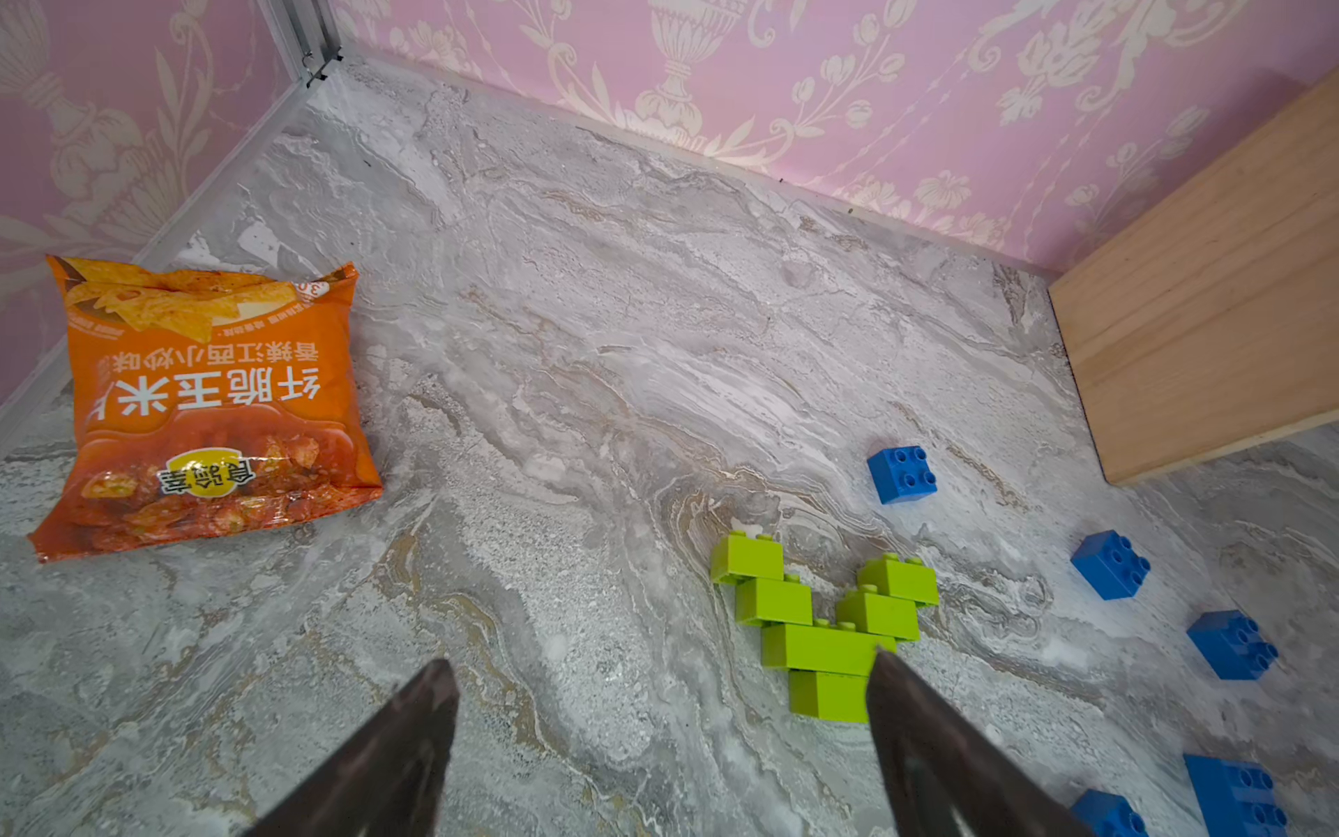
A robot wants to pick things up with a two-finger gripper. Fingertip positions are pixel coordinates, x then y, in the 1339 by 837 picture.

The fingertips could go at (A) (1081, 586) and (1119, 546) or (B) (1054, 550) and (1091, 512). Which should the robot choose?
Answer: A

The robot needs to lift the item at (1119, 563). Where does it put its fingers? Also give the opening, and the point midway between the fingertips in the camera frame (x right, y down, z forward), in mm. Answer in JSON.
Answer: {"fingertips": [[1063, 517], [1142, 614]], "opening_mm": 73, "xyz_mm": [315, 104, 338]}

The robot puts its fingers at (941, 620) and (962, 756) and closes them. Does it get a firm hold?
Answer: No

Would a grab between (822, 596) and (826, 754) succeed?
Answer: Yes

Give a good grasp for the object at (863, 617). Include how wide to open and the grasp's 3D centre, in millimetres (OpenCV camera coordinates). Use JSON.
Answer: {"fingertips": [[817, 603], [825, 744]], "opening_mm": 66, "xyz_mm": [87, 135, 262]}

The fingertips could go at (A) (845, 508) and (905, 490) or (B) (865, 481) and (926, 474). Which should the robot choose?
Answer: B

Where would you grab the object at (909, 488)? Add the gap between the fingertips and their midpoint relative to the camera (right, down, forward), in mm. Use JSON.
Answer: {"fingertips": [[882, 442], [911, 517]], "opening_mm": 52, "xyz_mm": [163, 45, 331]}

